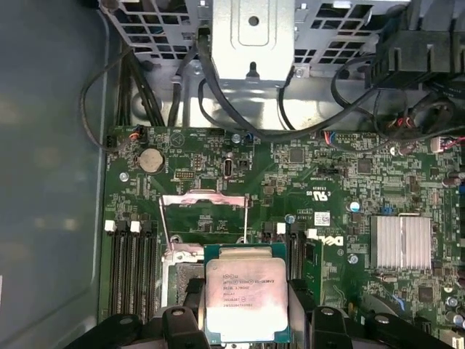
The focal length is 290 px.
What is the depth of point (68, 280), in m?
0.199
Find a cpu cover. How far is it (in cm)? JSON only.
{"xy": [203, 198], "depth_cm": 24.2}
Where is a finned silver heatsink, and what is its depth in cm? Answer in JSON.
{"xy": [399, 241], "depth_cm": 23.0}
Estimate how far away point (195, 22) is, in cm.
20.0
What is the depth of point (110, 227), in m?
0.225
